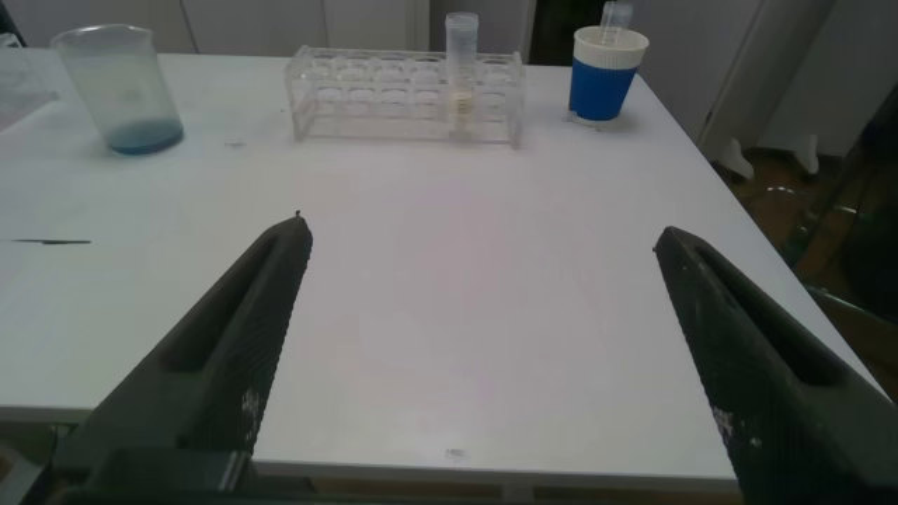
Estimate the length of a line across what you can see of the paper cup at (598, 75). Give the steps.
Real size ≈ 6.2 cm
Endpoints: (572, 74), (631, 78)
Size in the image = sqrt((631 - 572)^2 + (78 - 74)^2) = 59 px
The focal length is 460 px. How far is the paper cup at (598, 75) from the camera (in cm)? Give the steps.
Distance from the camera = focal length * real size / size in the image = 460 * 6.2 / 59 = 48.3 cm
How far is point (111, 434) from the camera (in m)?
0.064
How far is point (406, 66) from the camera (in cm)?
48.4
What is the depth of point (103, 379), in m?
0.269
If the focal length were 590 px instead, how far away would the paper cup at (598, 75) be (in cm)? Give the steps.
Distance from the camera = focal length * real size / size in the image = 590 * 6.2 / 59 = 62.0 cm
